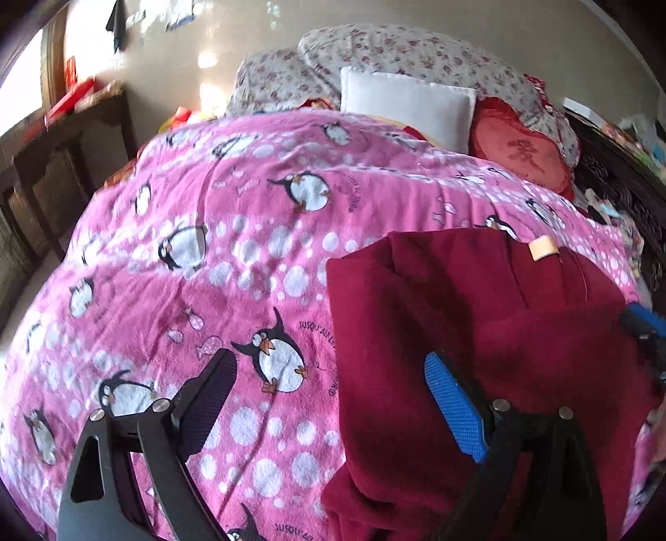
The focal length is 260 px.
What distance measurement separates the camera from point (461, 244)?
7.11 inches

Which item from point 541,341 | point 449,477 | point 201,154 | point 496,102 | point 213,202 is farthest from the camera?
point 496,102

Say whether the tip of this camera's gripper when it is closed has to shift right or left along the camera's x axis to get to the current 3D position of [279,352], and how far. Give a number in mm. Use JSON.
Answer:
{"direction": "left", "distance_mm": 33}

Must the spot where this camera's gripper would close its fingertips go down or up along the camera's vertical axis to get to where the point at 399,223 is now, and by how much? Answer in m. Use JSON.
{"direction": "up", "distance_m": 0.080}

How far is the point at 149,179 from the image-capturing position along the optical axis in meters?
0.222

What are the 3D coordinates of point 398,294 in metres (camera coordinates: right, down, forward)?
(0.037, 0.008, 0.136)

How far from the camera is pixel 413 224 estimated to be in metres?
0.197

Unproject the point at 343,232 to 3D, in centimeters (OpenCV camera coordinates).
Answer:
(0.9, -3.6, 19.2)

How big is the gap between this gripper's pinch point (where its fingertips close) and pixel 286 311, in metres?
0.059

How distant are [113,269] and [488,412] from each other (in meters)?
0.280

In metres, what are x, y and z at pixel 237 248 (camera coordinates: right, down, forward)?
(-0.073, -0.025, 0.191)

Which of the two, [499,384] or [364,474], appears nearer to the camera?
[364,474]

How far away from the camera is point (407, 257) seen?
0.571 feet

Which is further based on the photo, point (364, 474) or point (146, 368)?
point (146, 368)

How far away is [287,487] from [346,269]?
0.440 feet

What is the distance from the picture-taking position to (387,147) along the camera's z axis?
306 millimetres

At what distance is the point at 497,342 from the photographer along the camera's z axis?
14.5cm

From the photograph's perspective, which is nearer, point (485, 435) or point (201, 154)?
point (485, 435)

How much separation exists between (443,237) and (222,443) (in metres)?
0.212

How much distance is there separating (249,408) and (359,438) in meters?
0.072

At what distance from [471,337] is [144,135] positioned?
5.951 ft

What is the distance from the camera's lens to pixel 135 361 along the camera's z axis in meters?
0.135

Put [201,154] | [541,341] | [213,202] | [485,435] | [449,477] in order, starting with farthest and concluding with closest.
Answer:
1. [201,154]
2. [213,202]
3. [541,341]
4. [449,477]
5. [485,435]

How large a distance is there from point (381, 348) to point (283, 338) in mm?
73

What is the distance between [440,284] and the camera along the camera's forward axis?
0.172 m

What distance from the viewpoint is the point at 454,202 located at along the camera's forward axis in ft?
0.690

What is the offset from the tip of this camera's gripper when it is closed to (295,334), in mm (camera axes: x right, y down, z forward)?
(-24, 2, 40)
